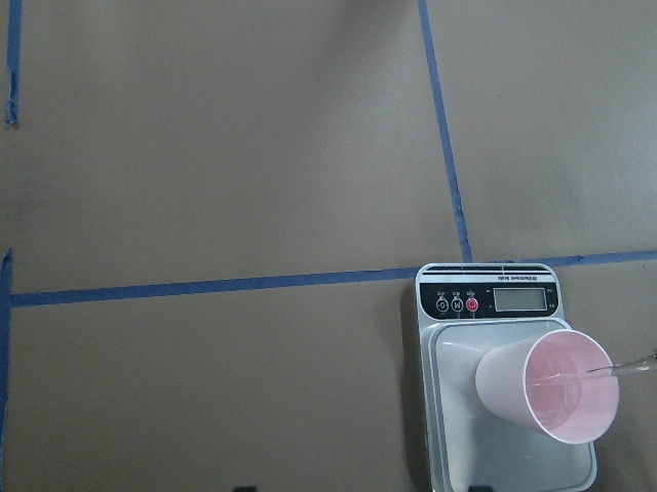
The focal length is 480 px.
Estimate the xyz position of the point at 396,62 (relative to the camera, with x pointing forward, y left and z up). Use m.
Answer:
(0.499, -0.071, 0.195)

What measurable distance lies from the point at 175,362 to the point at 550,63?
0.512 metres

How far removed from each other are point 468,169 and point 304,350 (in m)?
0.248

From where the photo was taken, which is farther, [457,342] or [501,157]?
[501,157]

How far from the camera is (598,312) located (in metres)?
0.488

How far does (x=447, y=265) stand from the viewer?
0.441 m

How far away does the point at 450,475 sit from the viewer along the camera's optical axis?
0.385 m

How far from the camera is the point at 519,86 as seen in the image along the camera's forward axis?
1.736ft

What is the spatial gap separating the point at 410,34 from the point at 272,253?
28.5cm

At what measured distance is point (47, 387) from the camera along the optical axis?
361 millimetres

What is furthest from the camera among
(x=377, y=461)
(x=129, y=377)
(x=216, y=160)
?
(x=216, y=160)

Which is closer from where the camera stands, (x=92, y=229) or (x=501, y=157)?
(x=92, y=229)

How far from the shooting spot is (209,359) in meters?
0.392

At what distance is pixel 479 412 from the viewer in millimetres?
401

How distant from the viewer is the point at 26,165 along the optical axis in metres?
0.393

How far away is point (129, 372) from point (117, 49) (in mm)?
287

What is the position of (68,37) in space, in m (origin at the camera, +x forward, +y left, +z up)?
(0.425, 0.233, 0.189)

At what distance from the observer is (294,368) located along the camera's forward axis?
406 millimetres

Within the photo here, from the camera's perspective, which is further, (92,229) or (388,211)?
(388,211)

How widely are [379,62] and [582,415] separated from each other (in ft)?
1.224

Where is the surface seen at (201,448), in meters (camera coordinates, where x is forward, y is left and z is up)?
(0.376, 0.100, -0.158)

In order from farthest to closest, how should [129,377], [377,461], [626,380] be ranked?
[626,380]
[377,461]
[129,377]

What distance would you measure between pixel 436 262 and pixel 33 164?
1.194 ft
